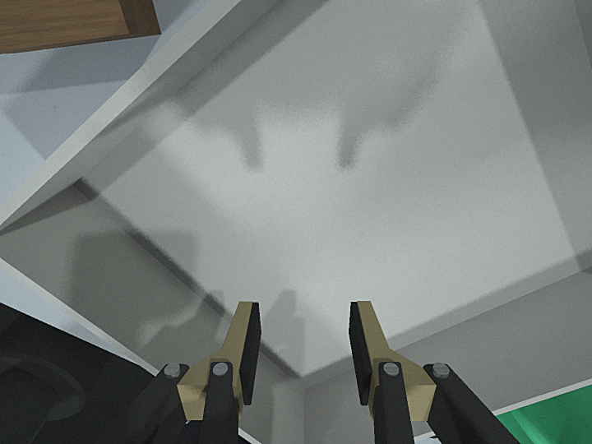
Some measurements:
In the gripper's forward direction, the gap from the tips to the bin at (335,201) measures eight centimetres.
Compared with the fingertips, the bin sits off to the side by two centimetres to the right.
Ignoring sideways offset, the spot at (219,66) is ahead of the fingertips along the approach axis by seven centimetres.
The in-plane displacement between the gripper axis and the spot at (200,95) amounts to five centimetres to the left and eight centimetres up.
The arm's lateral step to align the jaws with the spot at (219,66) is four centimetres to the left.
